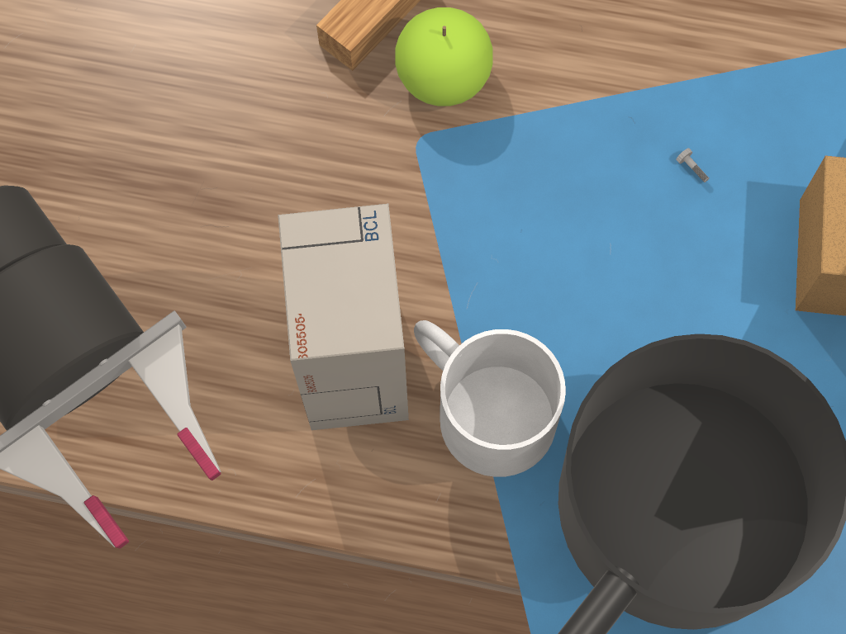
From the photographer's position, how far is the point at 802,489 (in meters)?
1.020

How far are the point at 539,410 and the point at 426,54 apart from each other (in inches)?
9.94

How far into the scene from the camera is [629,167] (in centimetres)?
109.7

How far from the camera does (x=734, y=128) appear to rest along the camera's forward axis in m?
1.106

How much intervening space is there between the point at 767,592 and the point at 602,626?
0.153 metres

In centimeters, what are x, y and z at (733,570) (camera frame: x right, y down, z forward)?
(19.9, 16.3, 100.3)

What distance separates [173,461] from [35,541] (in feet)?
2.432

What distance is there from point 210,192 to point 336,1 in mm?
174

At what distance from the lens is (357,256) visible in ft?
2.969

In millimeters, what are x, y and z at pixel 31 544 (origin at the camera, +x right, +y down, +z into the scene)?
(-427, 249, 1711)

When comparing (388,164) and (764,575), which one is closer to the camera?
(764,575)

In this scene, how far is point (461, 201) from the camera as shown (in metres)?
1.090

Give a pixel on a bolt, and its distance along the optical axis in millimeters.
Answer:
(691, 163), 1089 millimeters

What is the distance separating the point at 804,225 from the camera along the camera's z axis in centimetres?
106.2

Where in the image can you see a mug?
(496, 397)

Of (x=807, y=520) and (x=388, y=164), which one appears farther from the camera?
(x=388, y=164)

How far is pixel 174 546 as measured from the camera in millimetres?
1709

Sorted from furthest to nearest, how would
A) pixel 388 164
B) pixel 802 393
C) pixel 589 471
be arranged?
1. pixel 388 164
2. pixel 589 471
3. pixel 802 393

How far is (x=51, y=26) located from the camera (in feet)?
3.726
